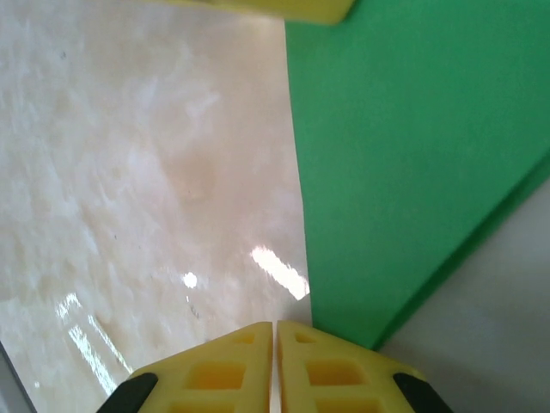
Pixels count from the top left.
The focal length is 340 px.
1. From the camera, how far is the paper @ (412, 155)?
2.9 inches
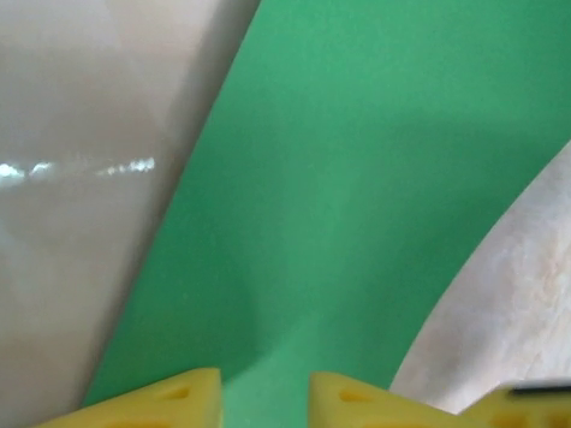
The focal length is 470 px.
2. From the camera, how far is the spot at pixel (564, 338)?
10.1 inches
